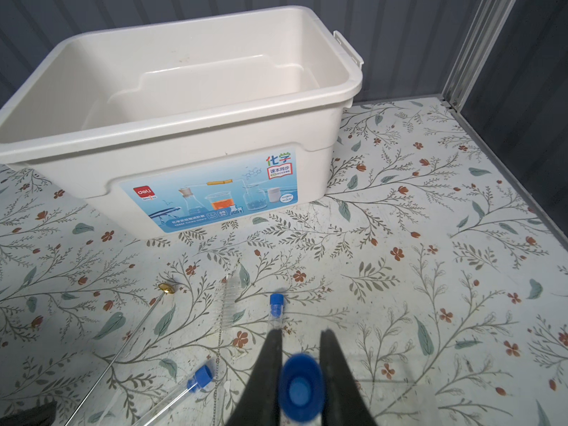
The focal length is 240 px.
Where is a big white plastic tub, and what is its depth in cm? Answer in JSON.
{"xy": [178, 121], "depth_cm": 19.1}
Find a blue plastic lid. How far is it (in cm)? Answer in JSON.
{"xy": [202, 377], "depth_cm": 22.7}
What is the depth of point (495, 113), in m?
0.462
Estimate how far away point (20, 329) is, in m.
0.270
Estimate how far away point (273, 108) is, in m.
0.201
